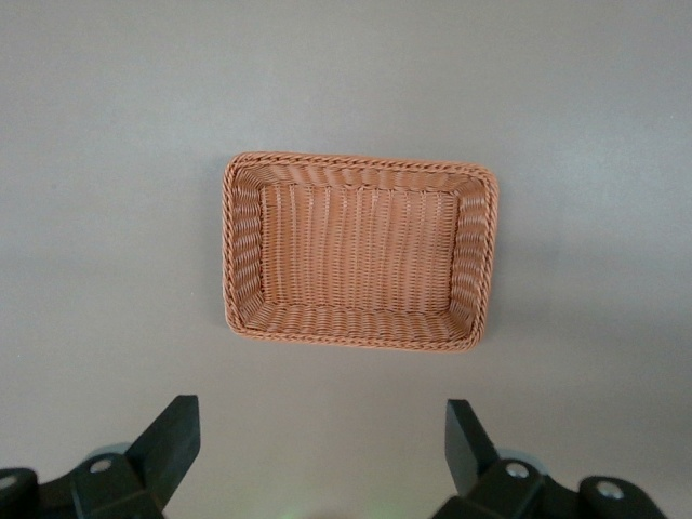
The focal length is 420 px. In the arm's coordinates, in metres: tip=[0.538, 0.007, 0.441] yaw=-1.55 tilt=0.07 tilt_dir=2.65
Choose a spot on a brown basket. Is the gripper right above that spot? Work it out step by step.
Brown basket: at (351, 251)
Spot straight below the gripper: (353, 260)
Error right in the image ≈ -0.003 m
Error up in the image ≈ 0.013 m
Image right, in the arm's axes = (cos(yaw), sin(yaw)) = (cos(-1.55), sin(-1.55)) = (0.021, -1.000)
Image up, in the arm's axes = (-sin(yaw), cos(yaw)) = (1.000, 0.021)
Move = error right × image right + error up × image up = -0.003 × (0.021, -1.000) + 0.013 × (1.000, 0.021) = (0.013, 0.003) m
Goal = tip + move = (0.538, 0.007) + (0.013, 0.003) = (0.551, 0.010) m
Distance to move = √(0.013² + 0.003²) = 0.013 m
Lined up (within 0.02 m)? 0.013 < 0.02, so yes
